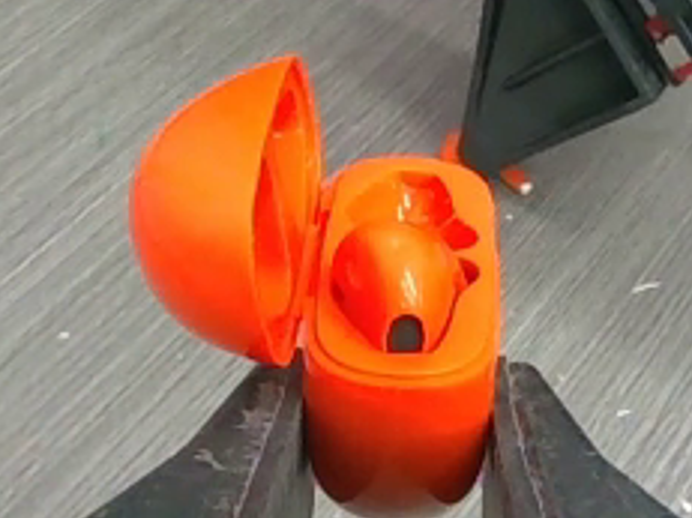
In the real world, how wide is the lid located at column 229, row 184, in centimetres? Tell me briefly.

I'd put it at 2.1 centimetres.

how far apart the orange-red charging case located at column 366, row 270 and the lid located at column 229, row 184
Use centimetres. Tell me briefly.

Best guess: 1.7 centimetres.

